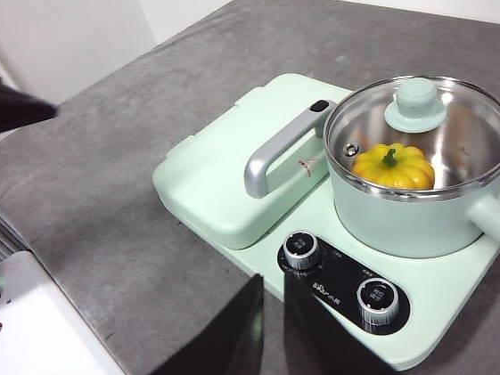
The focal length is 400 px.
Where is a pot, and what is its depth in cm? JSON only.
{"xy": [463, 129], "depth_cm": 36.4}
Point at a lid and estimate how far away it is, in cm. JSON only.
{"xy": [428, 107], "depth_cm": 32.4}
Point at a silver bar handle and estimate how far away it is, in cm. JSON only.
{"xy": [313, 118], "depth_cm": 42.2}
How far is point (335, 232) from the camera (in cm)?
40.3
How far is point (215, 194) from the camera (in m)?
0.427
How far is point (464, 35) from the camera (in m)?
0.696
